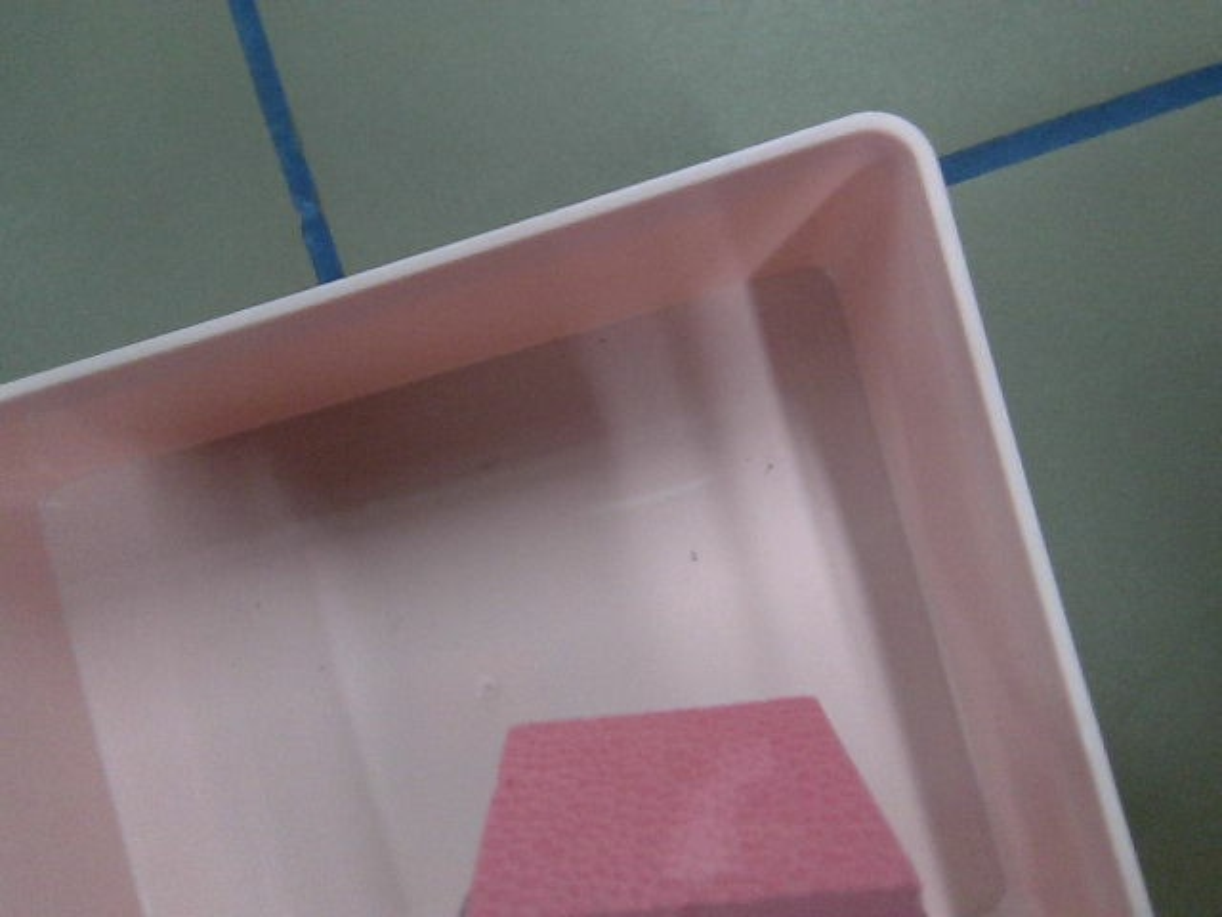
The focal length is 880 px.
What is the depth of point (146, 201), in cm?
32.8
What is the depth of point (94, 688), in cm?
32.9
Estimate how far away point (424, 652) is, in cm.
31.3
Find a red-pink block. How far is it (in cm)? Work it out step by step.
Location: (736, 810)
Endpoints: (491, 808), (877, 808)
Apparent span = 877 − 491 = 386 px
Physical span ≈ 4.3 cm
Depth = focal length × physical span ÷ apparent span = 880 × 4.3 ÷ 386 = 9.8 cm
